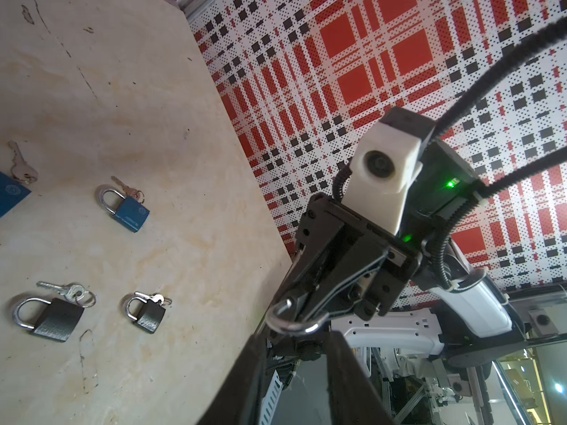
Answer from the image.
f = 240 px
After img = np.fliplr(img), which side of the padlock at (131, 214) is the small key at (24, 173) on, left or right?
right
Interpolating halfway from the padlock toward the small key at (24, 173), is the new point to the right or left of where you started?
left
